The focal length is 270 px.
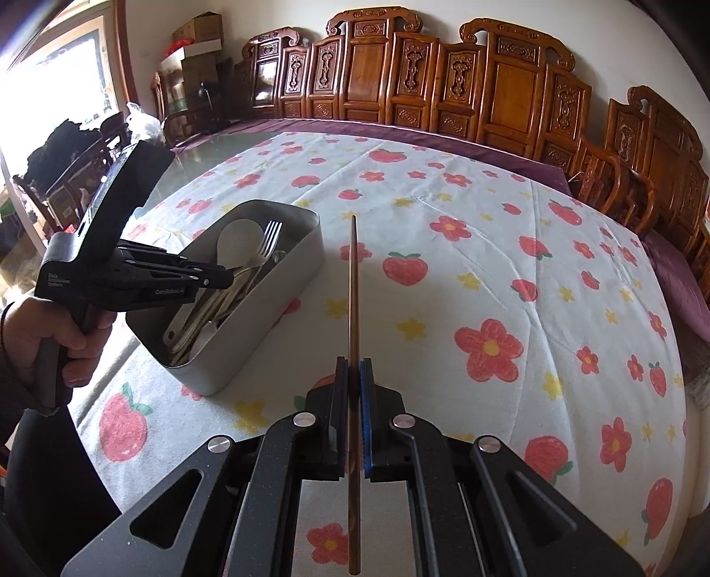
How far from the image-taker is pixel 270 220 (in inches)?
12.15

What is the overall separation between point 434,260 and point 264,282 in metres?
0.19

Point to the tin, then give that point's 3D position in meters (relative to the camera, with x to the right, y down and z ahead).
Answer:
(284, 302), at (-0.064, 0.003, 0.251)

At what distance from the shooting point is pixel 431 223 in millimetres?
347

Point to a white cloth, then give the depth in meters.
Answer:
(488, 275), 0.281 meters

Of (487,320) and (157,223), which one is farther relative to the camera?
(157,223)

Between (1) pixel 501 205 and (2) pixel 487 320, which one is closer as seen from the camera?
(2) pixel 487 320

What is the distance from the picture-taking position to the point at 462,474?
0.06 m

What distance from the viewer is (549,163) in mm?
822

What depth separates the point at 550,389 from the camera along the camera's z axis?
19.0 centimetres

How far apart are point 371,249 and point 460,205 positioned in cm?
18.0

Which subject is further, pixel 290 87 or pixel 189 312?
pixel 290 87

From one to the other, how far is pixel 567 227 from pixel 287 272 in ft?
1.50

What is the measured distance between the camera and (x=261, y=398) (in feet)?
0.66

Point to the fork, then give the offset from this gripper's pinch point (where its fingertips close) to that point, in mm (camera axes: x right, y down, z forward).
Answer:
(269, 240), offset (-94, -102, 157)

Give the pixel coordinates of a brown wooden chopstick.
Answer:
(353, 289)

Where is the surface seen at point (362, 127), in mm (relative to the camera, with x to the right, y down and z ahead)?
(40, -774, 1053)

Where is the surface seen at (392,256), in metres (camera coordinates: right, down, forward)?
(0.044, -0.049, 0.304)

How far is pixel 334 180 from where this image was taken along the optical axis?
1.436ft

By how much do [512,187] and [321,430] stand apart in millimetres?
543

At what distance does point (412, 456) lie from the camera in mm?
65
